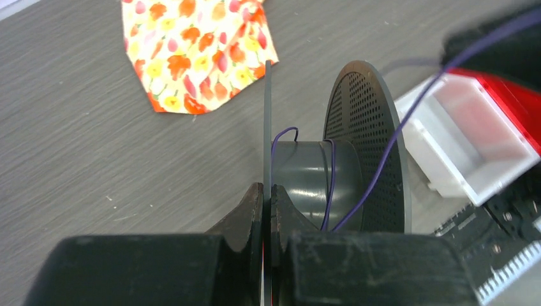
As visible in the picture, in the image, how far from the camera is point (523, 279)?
0.43 metres

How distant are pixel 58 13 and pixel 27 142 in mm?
231

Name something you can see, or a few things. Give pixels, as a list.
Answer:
- thin dark flexible cable (332, 183)

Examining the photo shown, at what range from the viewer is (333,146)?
187mm

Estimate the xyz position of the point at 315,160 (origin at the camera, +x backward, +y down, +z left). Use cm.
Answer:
(-17.9, 0.4, -2.9)

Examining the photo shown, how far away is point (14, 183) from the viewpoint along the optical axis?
1.389 feet

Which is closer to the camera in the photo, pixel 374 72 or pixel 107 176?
pixel 374 72

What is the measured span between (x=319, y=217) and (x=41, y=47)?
0.56 metres

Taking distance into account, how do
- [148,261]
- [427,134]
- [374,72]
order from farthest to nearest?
1. [427,134]
2. [374,72]
3. [148,261]

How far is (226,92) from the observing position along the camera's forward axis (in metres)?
0.45

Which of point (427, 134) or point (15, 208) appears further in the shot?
point (15, 208)

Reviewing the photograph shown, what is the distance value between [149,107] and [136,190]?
13.7 cm

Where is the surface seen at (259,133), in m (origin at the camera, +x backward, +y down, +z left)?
(-0.454, -0.035, 0.017)

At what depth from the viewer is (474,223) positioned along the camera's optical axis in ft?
1.45

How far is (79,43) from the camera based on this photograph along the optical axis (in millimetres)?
467

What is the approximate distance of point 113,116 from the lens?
44.8 centimetres

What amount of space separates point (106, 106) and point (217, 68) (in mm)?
193

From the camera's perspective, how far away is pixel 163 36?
44.6 centimetres
